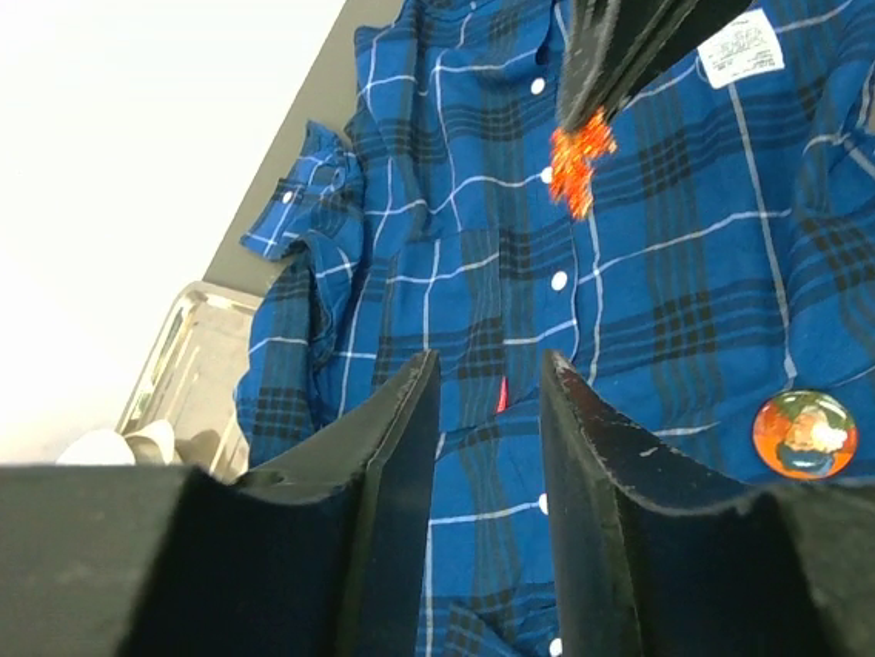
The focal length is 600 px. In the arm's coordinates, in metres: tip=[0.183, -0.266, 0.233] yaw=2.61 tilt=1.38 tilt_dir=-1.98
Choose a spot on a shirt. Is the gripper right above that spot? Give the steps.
Shirt: at (760, 252)
Going straight down, the gripper lands at: (711, 483)
Error right in the picture ≈ 0.048 m
Error up in the picture ≈ 0.110 m
Picture right, in the arm's axes = (cos(yaw), sin(yaw)) = (cos(2.61), sin(2.61)) = (-0.862, 0.507)
Picture up, in the arm's axes = (-sin(yaw), cos(yaw)) = (-0.507, -0.862)
Move = error right * picture right + error up * picture up = 0.048 * (-0.862, 0.507) + 0.110 * (-0.507, -0.862) = (-0.097, -0.070) m
Goal = tip + move = (0.183, -0.266) + (-0.097, -0.070) = (0.086, -0.336) m
Distance to move = sqrt((-0.097)^2 + (-0.070)^2) = 0.120 m
Lined up (within 0.02 m)? 0.120 >= 0.02, so no
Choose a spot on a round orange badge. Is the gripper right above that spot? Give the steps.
Round orange badge: at (804, 434)
Going straight down, the gripper lands at: (711, 483)
Error right in the picture ≈ 0.048 m
Error up in the picture ≈ 0.017 m
Picture right, in the arm's axes = (cos(yaw), sin(yaw)) = (cos(2.61), sin(2.61)) = (-0.862, 0.507)
Picture up, in the arm's axes = (-sin(yaw), cos(yaw)) = (-0.507, -0.862)
Move = error right * picture right + error up * picture up = 0.048 * (-0.862, 0.507) + 0.017 * (-0.507, -0.862) = (-0.050, 0.010) m
Goal = tip + move = (0.183, -0.266) + (-0.050, 0.010) = (0.133, -0.256) m
Distance to move = sqrt((-0.050)^2 + 0.010^2) = 0.051 m
Lined up (within 0.02 m)? 0.051 >= 0.02, so no
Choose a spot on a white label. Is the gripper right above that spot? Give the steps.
White label: at (743, 51)
Going straight down, the gripper lands at: (711, 483)
Error right in the picture ≈ 0.065 m
Error up in the picture ≈ 0.252 m
Picture right, in the arm's axes = (cos(yaw), sin(yaw)) = (cos(2.61), sin(2.61)) = (-0.862, 0.507)
Picture up, in the arm's axes = (-sin(yaw), cos(yaw)) = (-0.507, -0.862)
Move = error right * picture right + error up * picture up = 0.065 * (-0.862, 0.507) + 0.252 * (-0.507, -0.862) = (-0.184, -0.184) m
Goal = tip + move = (0.183, -0.266) + (-0.184, -0.184) = (-0.001, -0.450) m
Distance to move = sqrt((-0.184)^2 + (-0.184)^2) = 0.260 m
Lined up (within 0.02 m)? 0.260 >= 0.02, so no
